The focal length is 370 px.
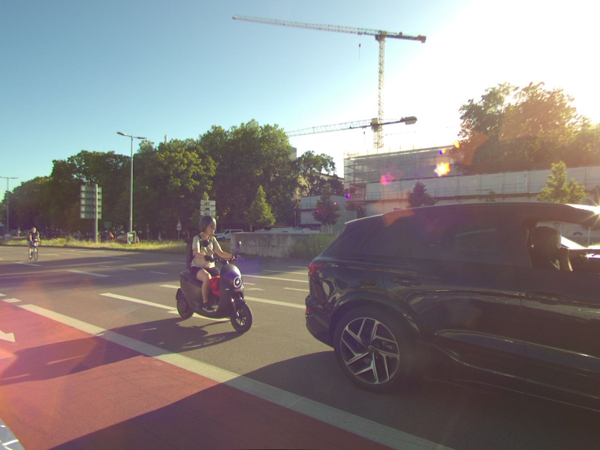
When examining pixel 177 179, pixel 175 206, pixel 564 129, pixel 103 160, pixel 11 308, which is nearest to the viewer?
pixel 11 308

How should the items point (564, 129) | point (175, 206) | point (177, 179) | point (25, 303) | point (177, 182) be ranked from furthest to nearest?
point (175, 206) → point (177, 179) → point (177, 182) → point (564, 129) → point (25, 303)

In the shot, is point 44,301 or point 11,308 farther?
point 44,301

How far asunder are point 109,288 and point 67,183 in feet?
266

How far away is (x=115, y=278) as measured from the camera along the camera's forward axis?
11.1 m

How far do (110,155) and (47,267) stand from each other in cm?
6810

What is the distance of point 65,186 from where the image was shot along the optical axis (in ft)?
249

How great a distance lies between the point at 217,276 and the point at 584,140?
5537 centimetres

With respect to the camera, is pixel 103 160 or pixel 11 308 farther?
pixel 103 160

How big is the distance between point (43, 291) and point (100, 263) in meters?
8.10

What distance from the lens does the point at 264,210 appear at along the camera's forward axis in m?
40.6

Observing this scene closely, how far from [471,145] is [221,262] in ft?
208

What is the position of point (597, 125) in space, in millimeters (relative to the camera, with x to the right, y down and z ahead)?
(43495, -14184, 57866)

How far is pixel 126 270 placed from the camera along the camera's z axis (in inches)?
530

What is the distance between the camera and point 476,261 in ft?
9.72

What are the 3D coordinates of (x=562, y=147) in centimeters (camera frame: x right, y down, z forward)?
(3518, -1017, 5275)

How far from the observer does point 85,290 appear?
9.03 meters

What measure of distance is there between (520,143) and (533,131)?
1886mm

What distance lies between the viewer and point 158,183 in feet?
213

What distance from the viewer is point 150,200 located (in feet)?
189

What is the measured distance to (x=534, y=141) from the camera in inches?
2225

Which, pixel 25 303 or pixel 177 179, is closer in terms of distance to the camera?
pixel 25 303

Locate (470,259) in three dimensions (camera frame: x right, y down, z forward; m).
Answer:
(1.32, 0.26, 3.01)
